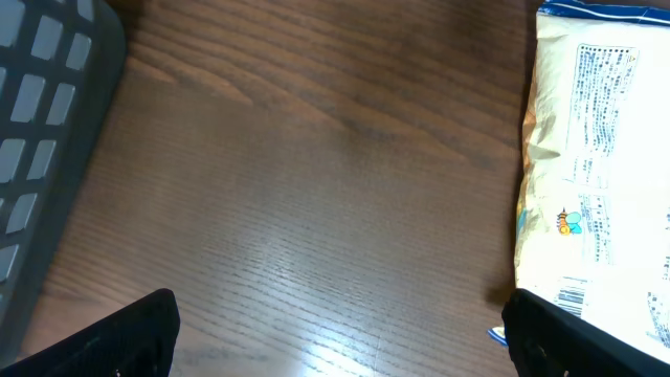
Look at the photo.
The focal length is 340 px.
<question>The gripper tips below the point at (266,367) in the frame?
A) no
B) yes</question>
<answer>A</answer>
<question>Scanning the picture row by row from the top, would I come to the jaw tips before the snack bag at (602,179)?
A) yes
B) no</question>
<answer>B</answer>
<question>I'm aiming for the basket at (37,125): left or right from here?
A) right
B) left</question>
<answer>B</answer>
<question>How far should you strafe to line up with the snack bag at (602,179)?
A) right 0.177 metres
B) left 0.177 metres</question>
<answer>A</answer>
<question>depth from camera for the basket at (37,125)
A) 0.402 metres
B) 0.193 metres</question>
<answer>B</answer>
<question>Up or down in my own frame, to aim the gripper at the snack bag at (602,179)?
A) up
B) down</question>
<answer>B</answer>
